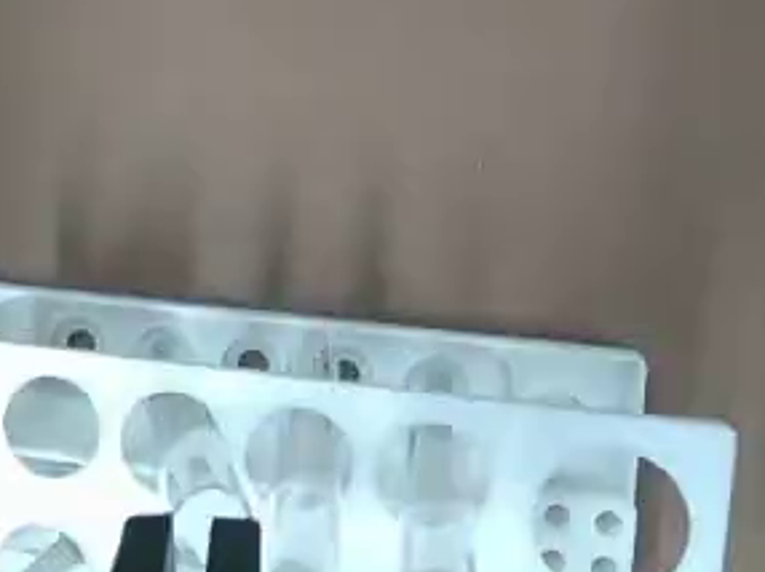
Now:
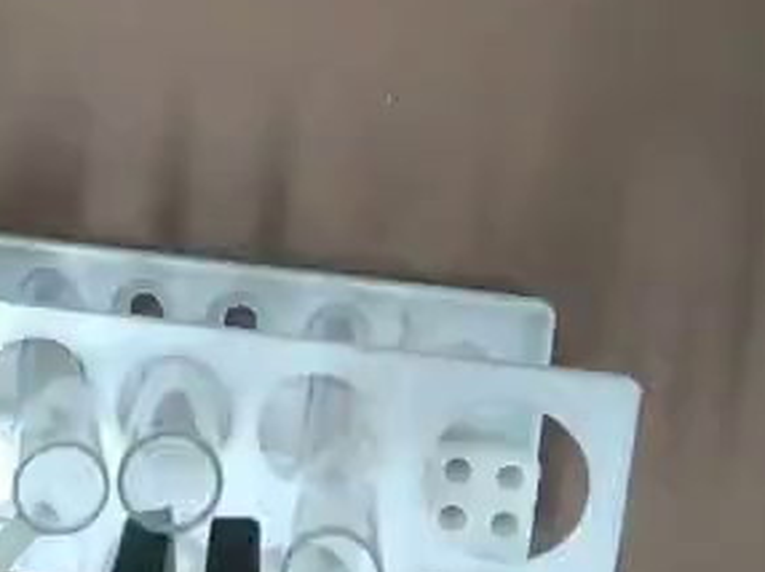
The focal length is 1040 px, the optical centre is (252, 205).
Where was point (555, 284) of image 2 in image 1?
[646, 335]
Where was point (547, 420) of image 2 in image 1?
[643, 464]
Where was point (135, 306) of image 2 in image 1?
[243, 361]
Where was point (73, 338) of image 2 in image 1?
[202, 392]
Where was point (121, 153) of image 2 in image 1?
[228, 218]
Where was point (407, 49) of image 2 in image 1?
[496, 115]
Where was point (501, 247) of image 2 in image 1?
[592, 300]
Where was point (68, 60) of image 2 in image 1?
[177, 133]
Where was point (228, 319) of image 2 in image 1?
[332, 373]
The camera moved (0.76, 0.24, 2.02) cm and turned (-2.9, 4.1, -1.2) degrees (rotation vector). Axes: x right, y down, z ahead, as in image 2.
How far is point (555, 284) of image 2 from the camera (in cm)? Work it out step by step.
Same point in image 1: (646, 335)
Lens distortion: small
With the camera's turn undone = (646, 335) rotated by (2.9, -4.1, 1.2) degrees = (559, 287)
Shift in x = 559 - 555 = 4 px, too small to triangulate
Depth by eye ≈ 28.7 cm
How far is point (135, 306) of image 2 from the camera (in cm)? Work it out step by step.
Same point in image 1: (243, 361)
Lens distortion: small
With the camera's turn undone = (243, 361) rotated by (2.9, -4.1, 1.2) degrees = (166, 307)
Shift in x = 166 - 135 = 31 px
Pixels from centre = 166 - 252 = -86 px
Depth = (focal length * move right - pixels from centre * move ahead) / shift = (1040 * 0.76 - (-86) * 2.02) / 31 = (790.4 - (-173.72)) / 31 = 964.12 / 31 = 31.1 cm
